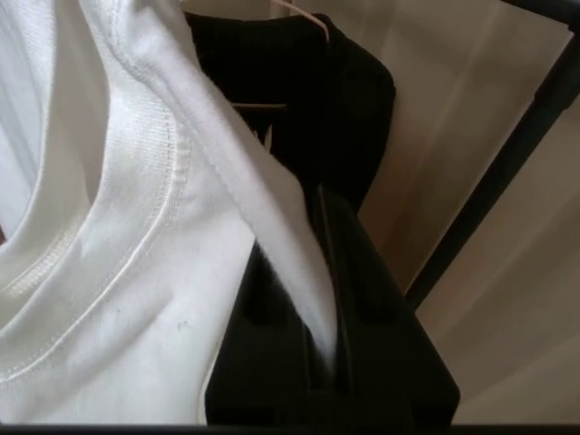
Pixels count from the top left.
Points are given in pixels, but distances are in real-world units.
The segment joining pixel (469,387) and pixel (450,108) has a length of 58 cm.
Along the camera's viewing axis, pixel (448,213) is 66 cm out.
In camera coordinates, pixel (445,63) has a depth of 55 cm.
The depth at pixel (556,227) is 55 cm.
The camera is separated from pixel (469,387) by 81 cm.
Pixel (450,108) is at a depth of 57 cm.
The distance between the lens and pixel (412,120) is 63 cm.
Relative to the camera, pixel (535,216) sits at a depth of 56 cm.
